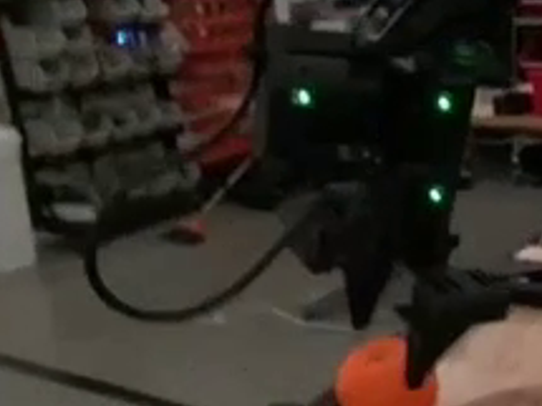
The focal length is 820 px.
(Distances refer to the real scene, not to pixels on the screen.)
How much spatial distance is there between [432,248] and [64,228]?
12.952 ft

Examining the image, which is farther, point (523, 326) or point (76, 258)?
point (76, 258)

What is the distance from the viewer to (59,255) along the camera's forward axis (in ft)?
13.846

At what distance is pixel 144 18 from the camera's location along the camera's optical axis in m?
4.622

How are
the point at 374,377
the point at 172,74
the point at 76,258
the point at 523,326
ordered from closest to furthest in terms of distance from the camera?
the point at 374,377 → the point at 523,326 → the point at 76,258 → the point at 172,74

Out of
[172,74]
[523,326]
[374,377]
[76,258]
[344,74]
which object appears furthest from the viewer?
[172,74]

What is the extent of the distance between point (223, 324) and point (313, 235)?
8.959 ft

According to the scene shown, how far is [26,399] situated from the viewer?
275.3cm

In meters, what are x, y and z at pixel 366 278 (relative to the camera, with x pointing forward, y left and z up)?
(0.582, -0.069, -0.054)

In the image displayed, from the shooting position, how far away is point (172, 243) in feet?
13.907

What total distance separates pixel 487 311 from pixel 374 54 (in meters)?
0.164

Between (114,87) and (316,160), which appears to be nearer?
(316,160)

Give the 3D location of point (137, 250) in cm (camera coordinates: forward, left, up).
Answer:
(420.2, 62.2, -24.4)

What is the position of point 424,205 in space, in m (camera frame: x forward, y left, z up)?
(0.506, -0.096, -0.001)

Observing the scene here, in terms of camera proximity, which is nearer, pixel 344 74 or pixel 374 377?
pixel 344 74

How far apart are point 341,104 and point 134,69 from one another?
4.176 meters

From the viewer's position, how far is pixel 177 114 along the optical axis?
479.0 centimetres

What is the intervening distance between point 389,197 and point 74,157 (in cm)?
399.5

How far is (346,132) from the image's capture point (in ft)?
1.603

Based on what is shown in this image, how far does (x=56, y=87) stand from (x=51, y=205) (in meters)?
0.562

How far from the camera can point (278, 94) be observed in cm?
47.2

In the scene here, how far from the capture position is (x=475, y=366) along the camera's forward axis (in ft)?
2.229

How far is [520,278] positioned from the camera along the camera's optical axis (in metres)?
0.827
